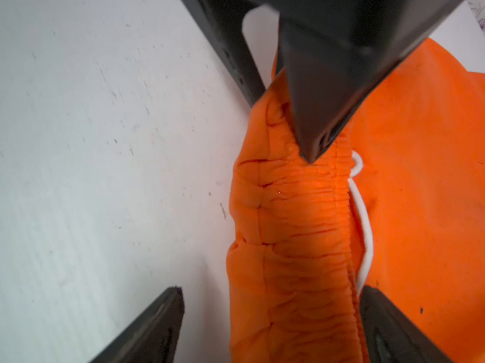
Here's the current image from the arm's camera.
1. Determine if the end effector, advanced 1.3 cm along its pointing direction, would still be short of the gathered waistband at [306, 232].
Yes
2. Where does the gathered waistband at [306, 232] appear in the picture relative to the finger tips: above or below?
Above
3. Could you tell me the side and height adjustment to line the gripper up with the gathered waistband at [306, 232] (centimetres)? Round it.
2 cm right, then 1 cm up
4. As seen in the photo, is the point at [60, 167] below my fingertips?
No
